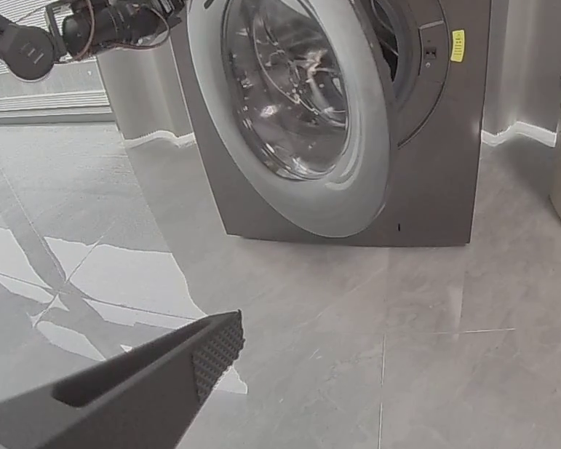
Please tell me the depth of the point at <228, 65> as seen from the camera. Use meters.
0.658 m
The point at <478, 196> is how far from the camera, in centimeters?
93.2 cm
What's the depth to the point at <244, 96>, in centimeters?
69.6 cm
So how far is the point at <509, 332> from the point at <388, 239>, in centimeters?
33.4 cm
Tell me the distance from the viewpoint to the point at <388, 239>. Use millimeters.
848 mm
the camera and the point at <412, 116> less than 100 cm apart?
yes
